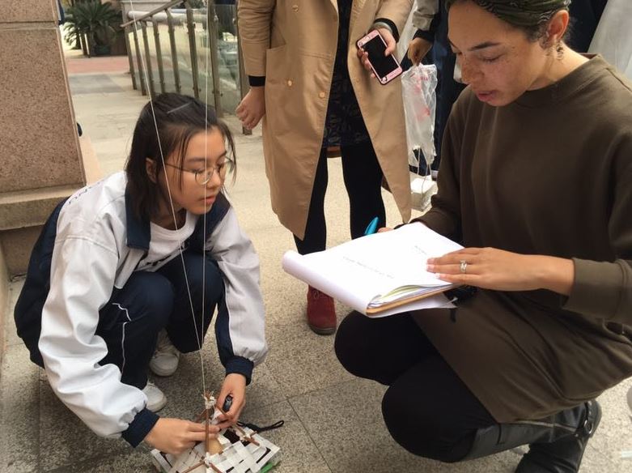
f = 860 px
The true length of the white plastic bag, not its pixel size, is 1 foot.
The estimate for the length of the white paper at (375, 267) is 1 foot.
